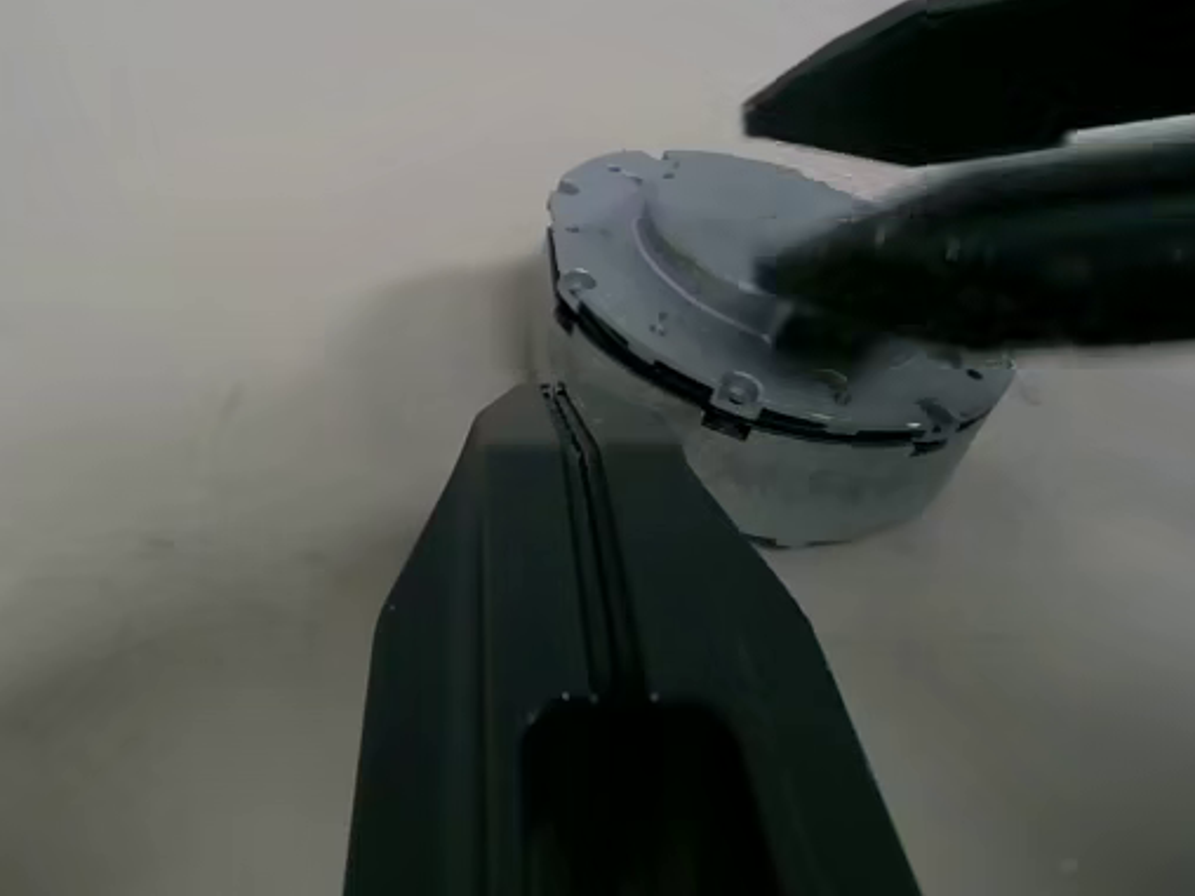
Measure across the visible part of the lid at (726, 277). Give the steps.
Physical size: about 8.6 cm
Edge pixels: (552, 200), (999, 398)
Size in pixels = sqrt((999 - 552)^2 + (398 - 200)^2) = 489 px
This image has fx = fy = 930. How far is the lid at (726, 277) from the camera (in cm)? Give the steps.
Distance from the camera = focal length * physical size / size in pixels = 930 * 8.6 / 489 = 16.4 cm
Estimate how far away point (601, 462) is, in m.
0.08
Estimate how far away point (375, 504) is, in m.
0.16
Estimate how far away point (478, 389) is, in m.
0.19
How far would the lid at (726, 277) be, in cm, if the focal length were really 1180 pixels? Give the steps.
Distance from the camera = focal length * physical size / size in pixels = 1180 * 8.6 / 489 = 20.8 cm
